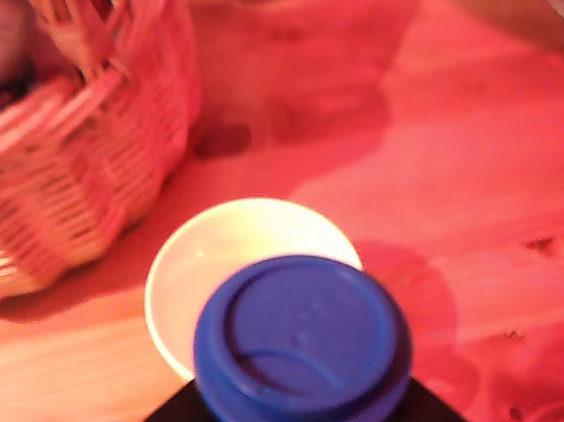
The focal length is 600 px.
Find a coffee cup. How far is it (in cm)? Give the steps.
Pixel: (202, 272)
Edges: (147, 327), (320, 213)
Apparent size = sqrt((320 - 147)^2 + (327 - 213)^2) = 207 px
Physical size: about 8.0 cm
Depth = focal length * physical size / apparent size = 600 * 8.0 / 207 = 23.2 cm
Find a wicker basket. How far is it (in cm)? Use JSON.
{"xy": [47, 175], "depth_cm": 23.3}
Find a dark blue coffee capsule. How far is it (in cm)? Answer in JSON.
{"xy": [304, 349], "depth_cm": 9.1}
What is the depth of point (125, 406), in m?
0.28
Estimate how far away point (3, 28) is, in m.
0.20
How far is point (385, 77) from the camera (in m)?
0.39
